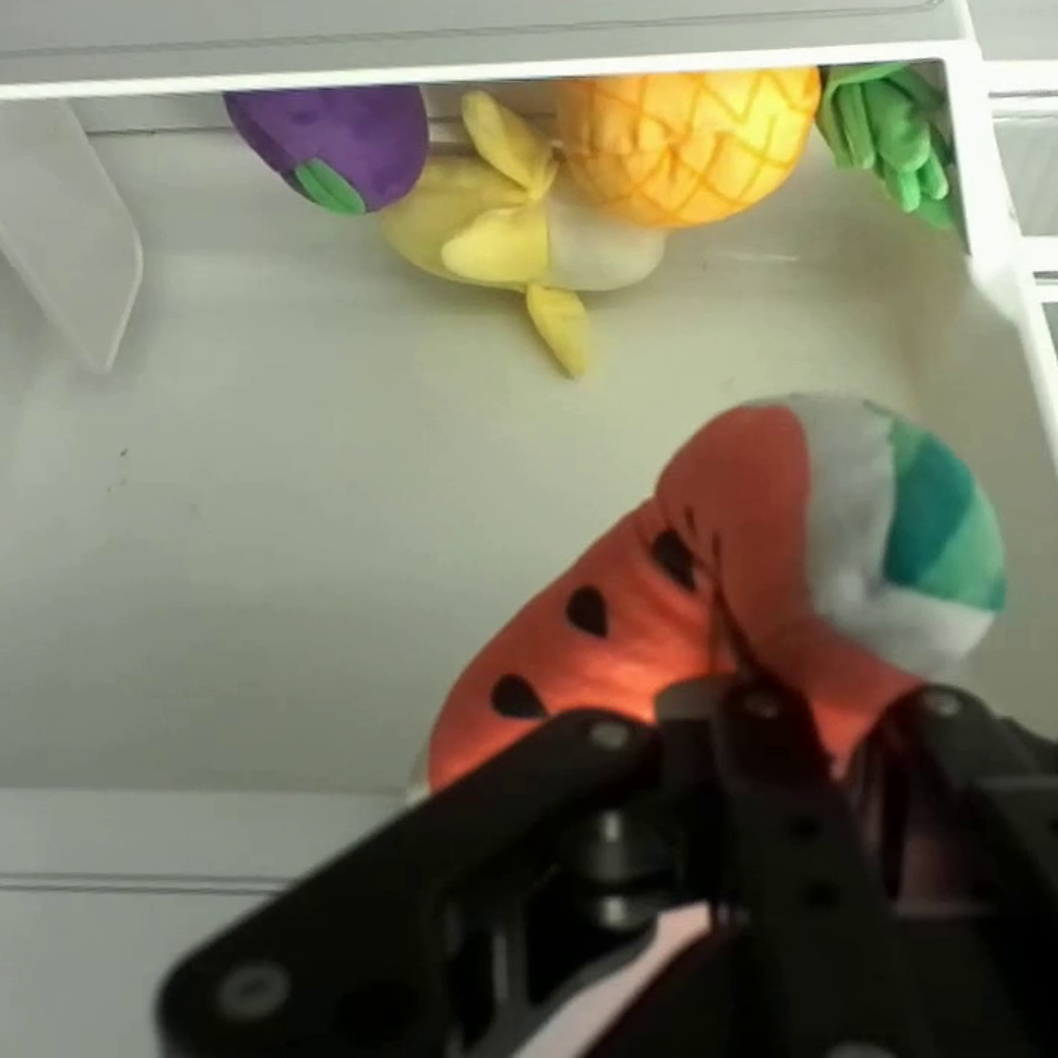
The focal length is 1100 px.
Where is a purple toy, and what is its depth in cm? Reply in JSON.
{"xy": [337, 138], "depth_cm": 41.2}
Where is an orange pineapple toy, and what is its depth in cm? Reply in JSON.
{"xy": [684, 141], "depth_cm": 38.9}
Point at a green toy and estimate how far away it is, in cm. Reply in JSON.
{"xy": [877, 119], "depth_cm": 38.7}
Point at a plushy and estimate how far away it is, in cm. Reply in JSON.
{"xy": [809, 543], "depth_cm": 13.9}
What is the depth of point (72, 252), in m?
0.458
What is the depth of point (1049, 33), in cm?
110.5
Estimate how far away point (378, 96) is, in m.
0.410
